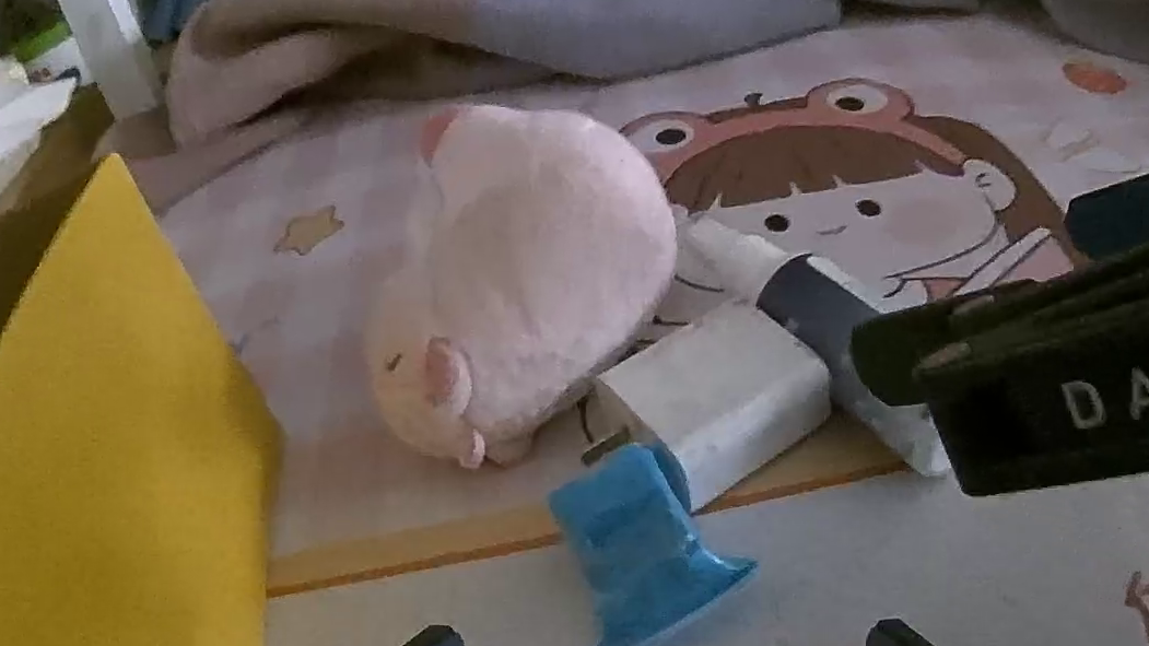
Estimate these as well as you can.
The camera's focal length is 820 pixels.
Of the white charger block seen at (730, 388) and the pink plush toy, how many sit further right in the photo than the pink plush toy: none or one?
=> One.
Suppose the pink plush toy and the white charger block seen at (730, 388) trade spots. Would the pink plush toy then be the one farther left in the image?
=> No.
